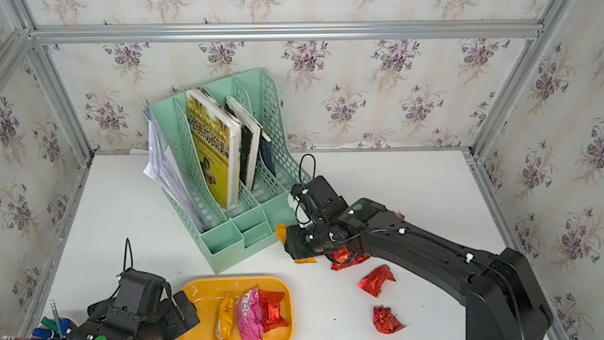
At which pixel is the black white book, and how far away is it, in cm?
(249, 129), 98.3 cm
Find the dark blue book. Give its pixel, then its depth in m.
(267, 156), 1.058 m
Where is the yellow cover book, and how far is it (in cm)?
(217, 134), 94.6 cm
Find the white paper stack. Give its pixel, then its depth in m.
(159, 166), 0.796 m
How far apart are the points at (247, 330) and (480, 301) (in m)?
0.50
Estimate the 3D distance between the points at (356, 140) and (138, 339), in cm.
90.1
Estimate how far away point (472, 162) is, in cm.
126.2
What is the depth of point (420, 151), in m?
1.27
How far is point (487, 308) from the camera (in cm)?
46.3
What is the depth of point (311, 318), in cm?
91.2
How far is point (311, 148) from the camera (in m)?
1.28
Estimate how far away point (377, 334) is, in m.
0.87
